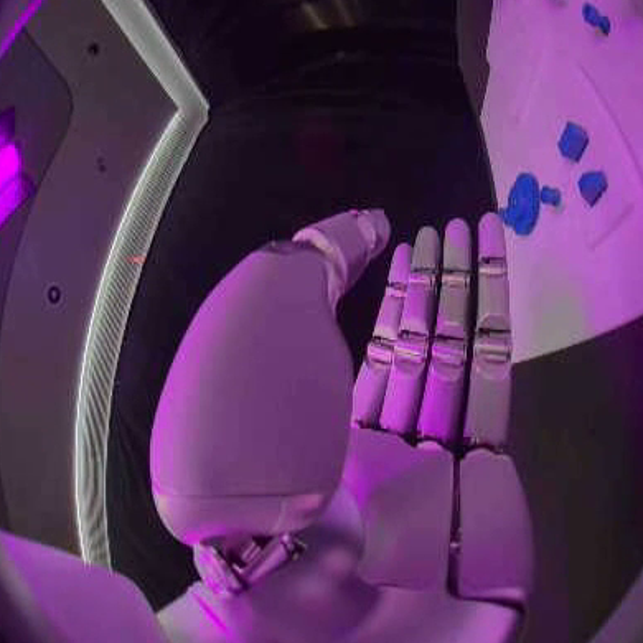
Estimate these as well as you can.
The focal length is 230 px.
<question>Range to pixel 165,300? Roughly is fine.</question>
<answer>Roughly 0.93 m</answer>
<question>How far do you reckon pixel 192,124 is from pixel 137,335? Roughly is fine.</question>
<answer>Roughly 1.17 m</answer>
<question>Please determine how far apart pixel 165,300 and pixel 502,142 are. Roughly is fine.</question>
<answer>Roughly 1.24 m</answer>
<question>What's the depth to pixel 182,167? Roughly is fine.</question>
<answer>Roughly 1.17 m</answer>
